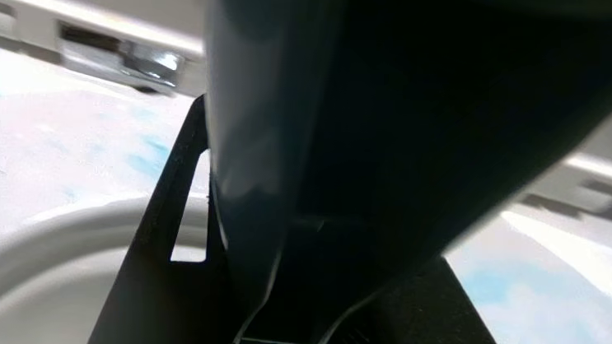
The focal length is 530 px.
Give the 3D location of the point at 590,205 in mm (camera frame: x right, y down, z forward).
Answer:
(134, 15, 275)

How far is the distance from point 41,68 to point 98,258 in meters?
0.099

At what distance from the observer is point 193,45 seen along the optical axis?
0.221 metres

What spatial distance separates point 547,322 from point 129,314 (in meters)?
0.234

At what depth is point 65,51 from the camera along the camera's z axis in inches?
9.02

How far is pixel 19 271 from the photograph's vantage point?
231 millimetres

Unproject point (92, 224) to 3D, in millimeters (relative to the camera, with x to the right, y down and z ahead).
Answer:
(-96, 24, 229)

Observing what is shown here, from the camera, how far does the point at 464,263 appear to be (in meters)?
0.265

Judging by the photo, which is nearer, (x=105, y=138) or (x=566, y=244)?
(x=105, y=138)

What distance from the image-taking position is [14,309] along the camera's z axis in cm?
24.6

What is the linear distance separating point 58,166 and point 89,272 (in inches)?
2.75

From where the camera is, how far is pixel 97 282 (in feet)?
0.888

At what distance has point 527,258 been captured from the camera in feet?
0.886

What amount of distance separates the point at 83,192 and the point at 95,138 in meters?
0.025

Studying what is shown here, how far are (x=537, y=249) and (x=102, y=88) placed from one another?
8.74 inches

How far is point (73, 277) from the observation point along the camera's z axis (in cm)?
26.0

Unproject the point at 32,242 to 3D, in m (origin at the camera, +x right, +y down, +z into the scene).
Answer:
(-0.120, 0.032, 0.219)

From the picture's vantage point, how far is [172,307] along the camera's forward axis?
0.245 ft

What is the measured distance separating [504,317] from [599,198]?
0.073 m
